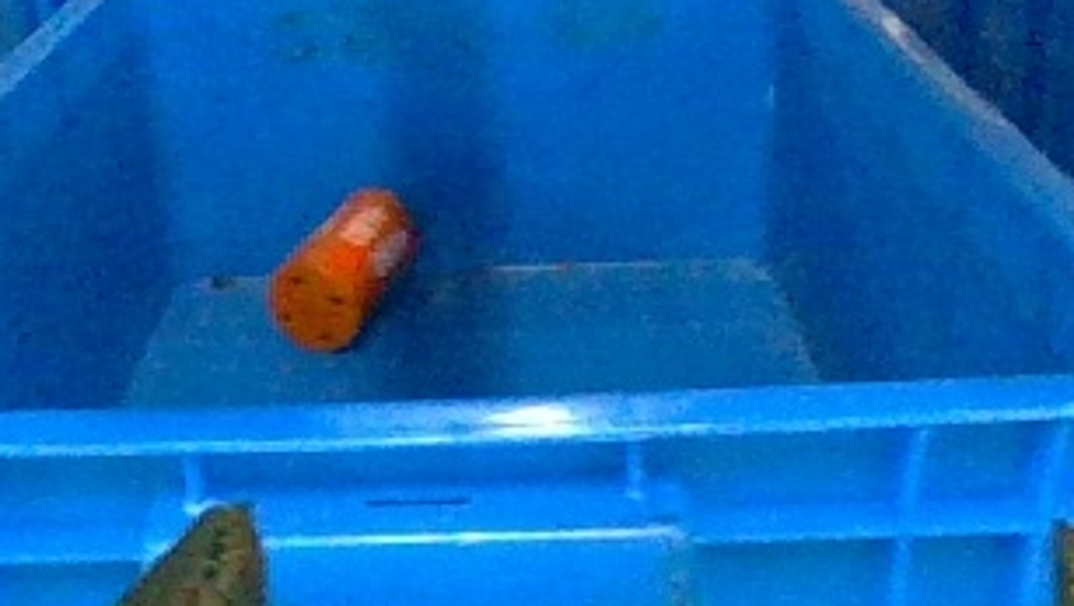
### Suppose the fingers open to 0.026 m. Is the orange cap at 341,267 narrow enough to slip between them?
no

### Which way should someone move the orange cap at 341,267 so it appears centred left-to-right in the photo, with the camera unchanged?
right

